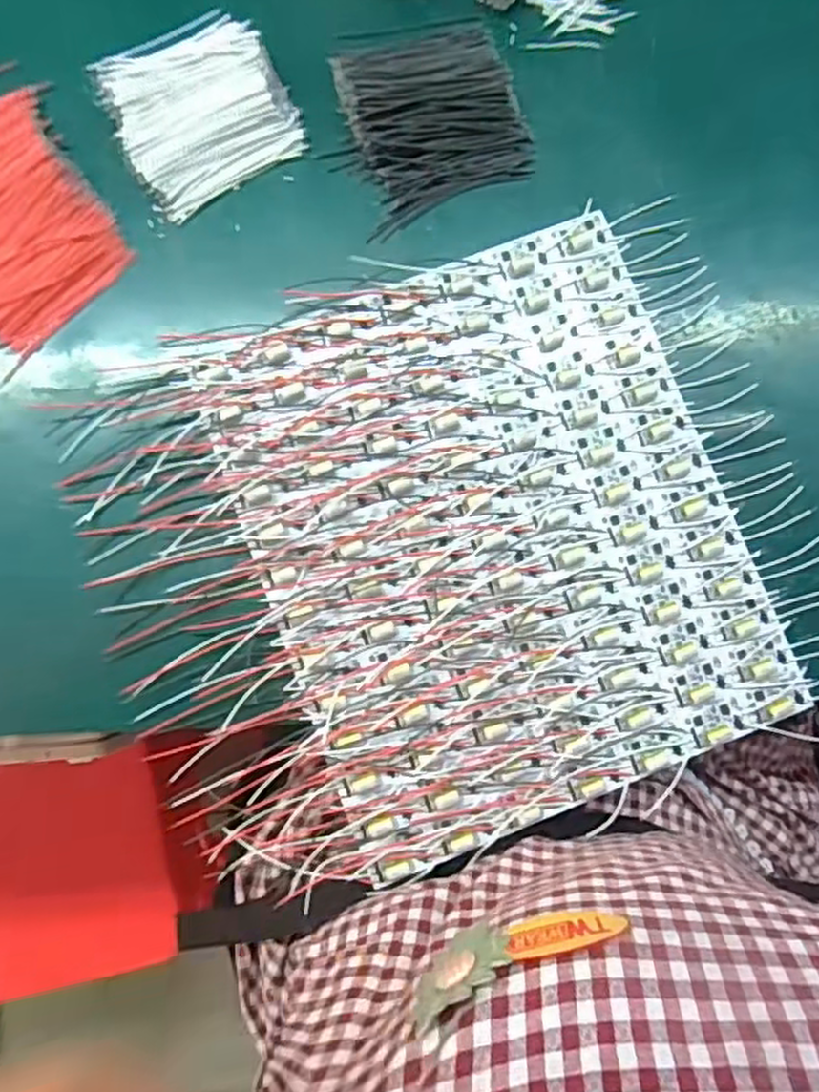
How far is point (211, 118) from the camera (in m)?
0.38
